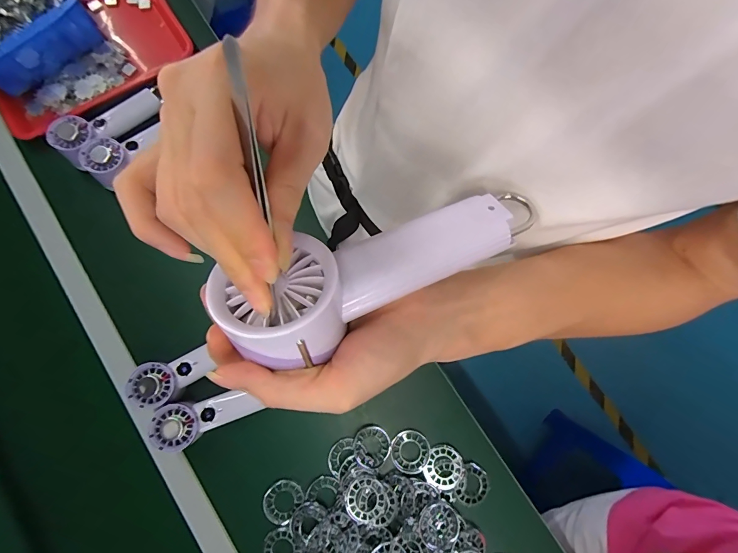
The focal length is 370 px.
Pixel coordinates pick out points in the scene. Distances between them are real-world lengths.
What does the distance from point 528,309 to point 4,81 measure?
83.7 cm

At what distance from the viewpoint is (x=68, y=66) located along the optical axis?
0.657m

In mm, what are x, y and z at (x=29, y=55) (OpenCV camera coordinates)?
(-553, -360, 605)

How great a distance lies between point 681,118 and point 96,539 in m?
1.216

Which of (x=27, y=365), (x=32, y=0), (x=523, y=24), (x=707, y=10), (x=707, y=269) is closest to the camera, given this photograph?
(x=707, y=10)

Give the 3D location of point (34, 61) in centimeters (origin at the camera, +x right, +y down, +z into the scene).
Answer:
(-56.0, -35.9, 62.1)

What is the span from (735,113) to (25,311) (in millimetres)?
1928

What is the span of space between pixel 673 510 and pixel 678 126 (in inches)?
33.71

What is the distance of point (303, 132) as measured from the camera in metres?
0.168

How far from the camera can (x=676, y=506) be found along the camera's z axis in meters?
0.700

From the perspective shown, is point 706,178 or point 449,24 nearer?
point 706,178

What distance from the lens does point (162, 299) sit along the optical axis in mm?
726

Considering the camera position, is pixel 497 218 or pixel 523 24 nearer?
pixel 523 24

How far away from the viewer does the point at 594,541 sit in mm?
705

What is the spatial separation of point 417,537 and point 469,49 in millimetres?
590

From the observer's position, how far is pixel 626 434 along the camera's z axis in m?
1.378

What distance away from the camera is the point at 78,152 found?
0.576 meters

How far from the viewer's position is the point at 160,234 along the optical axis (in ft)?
0.534

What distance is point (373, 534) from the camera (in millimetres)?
539

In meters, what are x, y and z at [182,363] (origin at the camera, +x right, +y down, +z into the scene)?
(-0.272, 0.128, 0.543)

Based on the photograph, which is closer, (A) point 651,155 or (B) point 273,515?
(A) point 651,155

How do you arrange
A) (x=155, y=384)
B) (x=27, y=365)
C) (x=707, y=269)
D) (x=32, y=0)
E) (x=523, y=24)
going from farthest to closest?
1. (x=27, y=365)
2. (x=32, y=0)
3. (x=155, y=384)
4. (x=707, y=269)
5. (x=523, y=24)

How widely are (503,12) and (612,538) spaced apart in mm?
917
